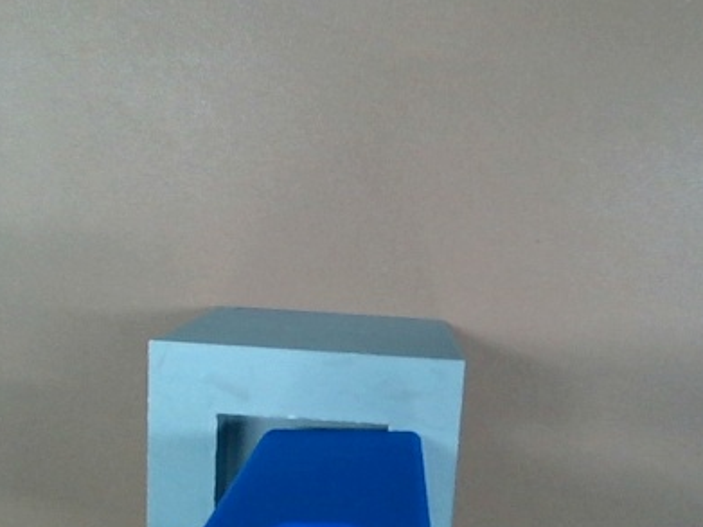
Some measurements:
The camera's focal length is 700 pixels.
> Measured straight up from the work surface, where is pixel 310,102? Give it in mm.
Relative to the work surface, the height of pixel 310,102 is 0 mm.
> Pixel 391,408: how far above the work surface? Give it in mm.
Pixel 391,408 is 78 mm above the work surface.
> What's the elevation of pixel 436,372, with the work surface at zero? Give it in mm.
Relative to the work surface, the height of pixel 436,372 is 78 mm.
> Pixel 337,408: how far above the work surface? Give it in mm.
Pixel 337,408 is 77 mm above the work surface.
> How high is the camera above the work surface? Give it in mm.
The lens's height over the work surface is 272 mm.
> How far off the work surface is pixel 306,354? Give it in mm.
Measured up from the work surface, pixel 306,354 is at 78 mm.
